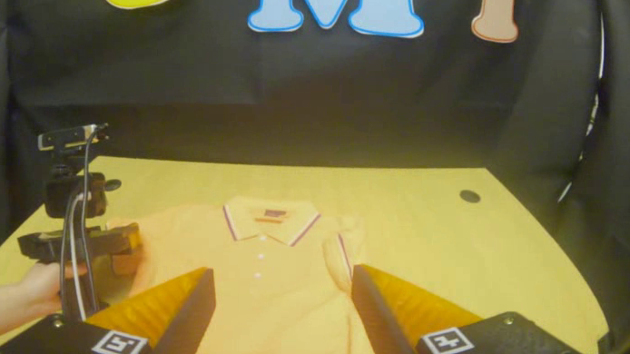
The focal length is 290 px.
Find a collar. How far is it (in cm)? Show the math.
Pixel: (270, 221)
Opposite edges: (225, 217), (312, 225)
Apparent size = sqrt((312 - 225)^2 + (225 - 217)^2) = 87 px
Actual size ≈ 15.2 cm
Depth = focal length * actual size / apparent size = 290 * 15.2 / 87 = 50.7 cm
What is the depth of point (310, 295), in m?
0.346
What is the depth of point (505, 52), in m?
0.494
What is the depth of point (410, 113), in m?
0.601
